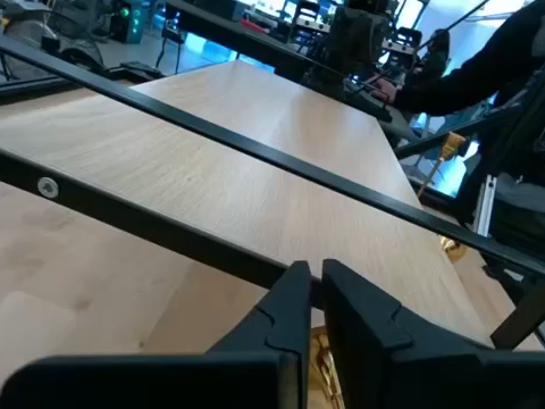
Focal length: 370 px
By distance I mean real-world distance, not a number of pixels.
Measure how far the spot at (x=183, y=152) and the spot at (x=101, y=194) are from each other.

roughly 4.9 cm

How far is the spot at (x=49, y=240) to the spot at (x=301, y=266)?

roughly 26.7 cm

What is the direct line distance between the spot at (x=514, y=177) and the spot at (x=376, y=364)?

roughly 81.5 cm

Distance of the spot at (x=140, y=349) from camera < 12 cm? Yes or no?

no

